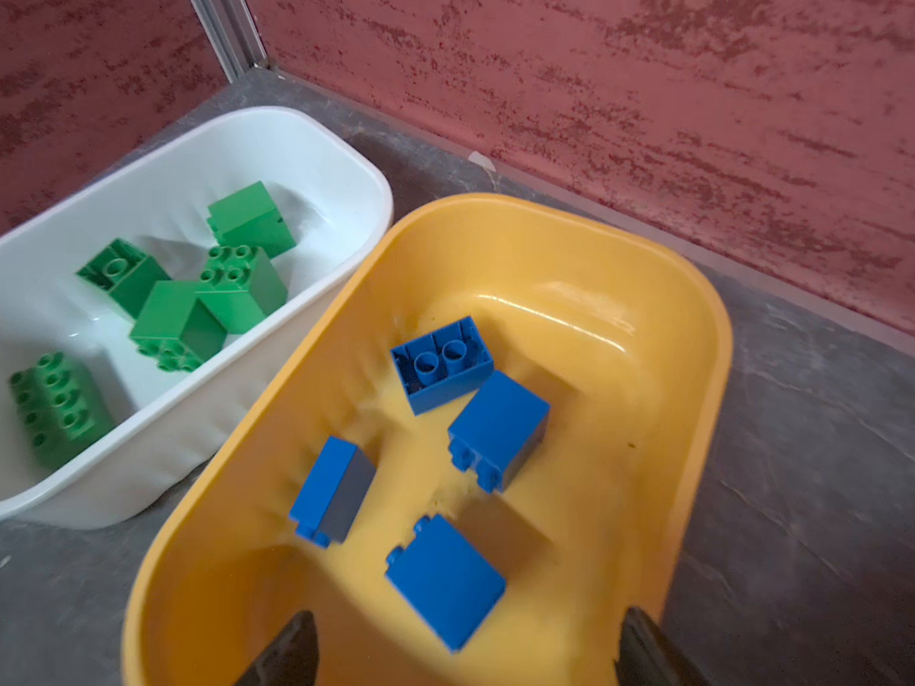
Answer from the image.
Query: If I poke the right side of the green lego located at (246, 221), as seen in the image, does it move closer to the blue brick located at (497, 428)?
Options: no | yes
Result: no
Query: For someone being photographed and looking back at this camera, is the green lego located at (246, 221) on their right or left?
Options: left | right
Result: right
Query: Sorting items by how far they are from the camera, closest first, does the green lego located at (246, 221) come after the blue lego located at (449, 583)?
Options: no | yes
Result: yes
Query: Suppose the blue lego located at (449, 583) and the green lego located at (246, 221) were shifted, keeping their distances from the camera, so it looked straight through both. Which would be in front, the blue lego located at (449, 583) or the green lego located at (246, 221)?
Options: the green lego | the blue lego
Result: the blue lego
